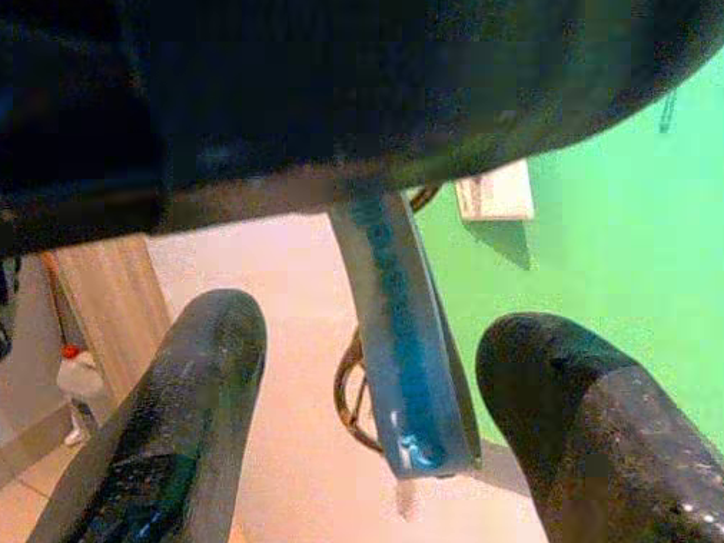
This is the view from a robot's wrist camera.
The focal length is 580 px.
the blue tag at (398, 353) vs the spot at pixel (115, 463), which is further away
the blue tag at (398, 353)
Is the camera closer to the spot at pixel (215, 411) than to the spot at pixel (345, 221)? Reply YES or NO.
YES
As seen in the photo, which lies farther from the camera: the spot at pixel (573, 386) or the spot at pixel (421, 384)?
the spot at pixel (421, 384)
